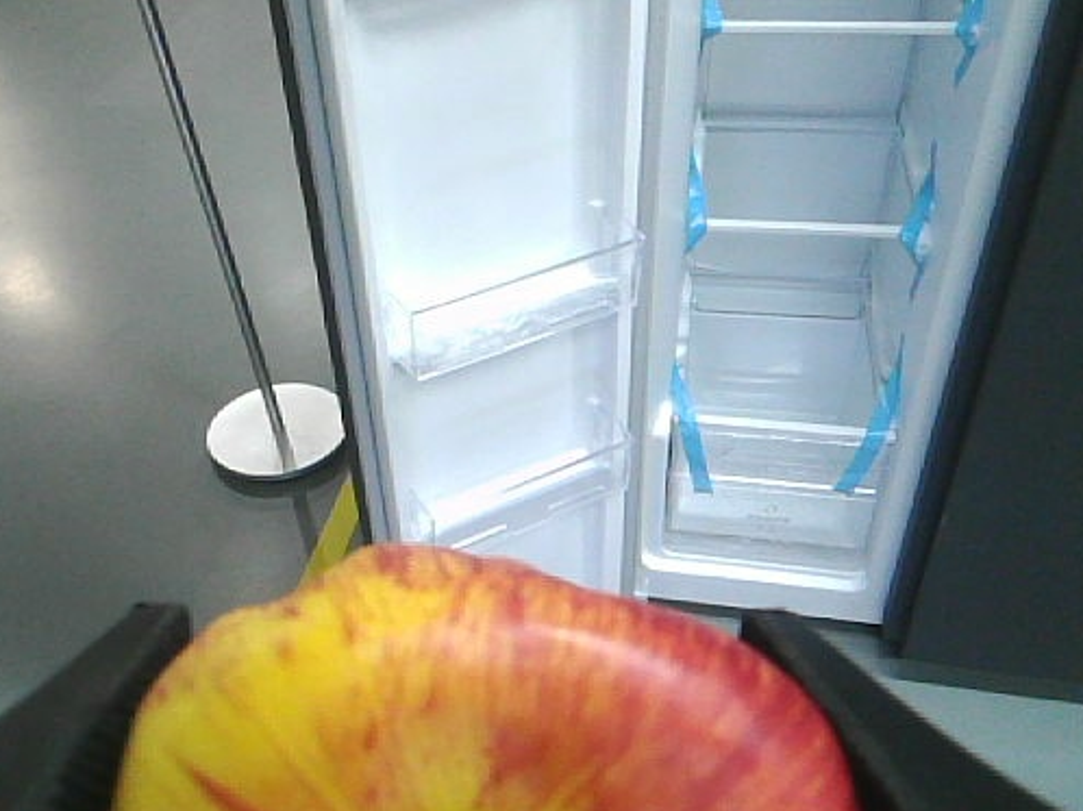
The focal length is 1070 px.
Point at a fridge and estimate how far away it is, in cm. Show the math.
Pixel: (668, 198)
Endpoints: (322, 281), (1005, 281)
Size in pixels = 1005 - 322 = 683 px
Real size ~ 73.6 cm
Depth = focal length * real size / size in pixels = 1070 * 73.6 / 683 = 115.3 cm
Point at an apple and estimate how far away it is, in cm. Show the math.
Pixel: (436, 759)
Endpoints: (125, 758), (842, 758)
Size in pixels = 842 - 125 = 717 px
Real size ~ 5.8 cm
Depth = focal length * real size / size in pixels = 1070 * 5.8 / 717 = 8.7 cm
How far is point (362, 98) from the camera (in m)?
0.93
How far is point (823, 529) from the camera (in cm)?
157.2
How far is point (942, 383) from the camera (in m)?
1.31
